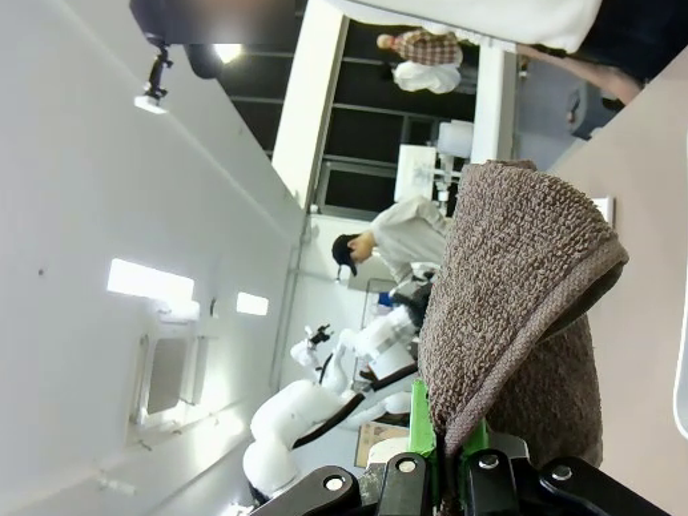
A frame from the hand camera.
Q1. What's the front-to-back distance from the brown towel at [518, 322] to pixel [461, 85], relative to the camera? Round it.
A1. 5.6 metres

Q2. What's the front-to-back distance from pixel [25, 248] to pixel [160, 319], relative to the camera? Round it.
A2. 1.2 metres

Q3. What's the front-to-back distance from pixel [188, 375] to pixel [349, 55], relative to the camera? Round it.
A3. 3.1 metres

Q4. What's the front-to-back distance from pixel [453, 431] to pixel [336, 140], relative to the camera? Round it.
A4. 6.4 metres

Q5. So how far is the brown towel at [518, 322] from pixel [188, 375]? Round it.
A5. 3.6 metres

